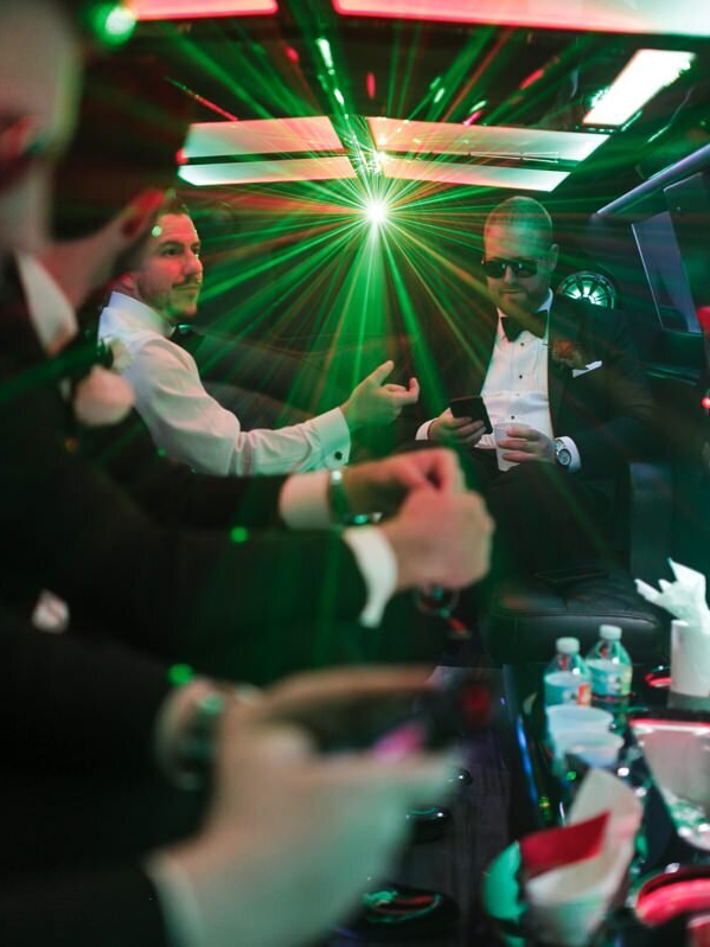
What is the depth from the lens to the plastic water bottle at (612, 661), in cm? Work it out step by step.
Edge pixels: (602, 624), (617, 707)
Actual size across the line of sight: about 18.5 cm
Apparent size = sqrt((617 - 602)^2 + (707 - 624)^2) = 84 px
Focal length: about 1000 px
Depth = focal length * actual size / apparent size = 1000 * 18.5 / 84 = 220.2 cm
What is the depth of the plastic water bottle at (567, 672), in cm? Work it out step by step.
Edge pixels: (567, 636), (567, 705)
Actual size across the line of sight: about 15.3 cm
Apparent size = 705 - 636 = 69 px
Depth = focal length * actual size / apparent size = 1000 * 15.3 / 69 = 221.7 cm
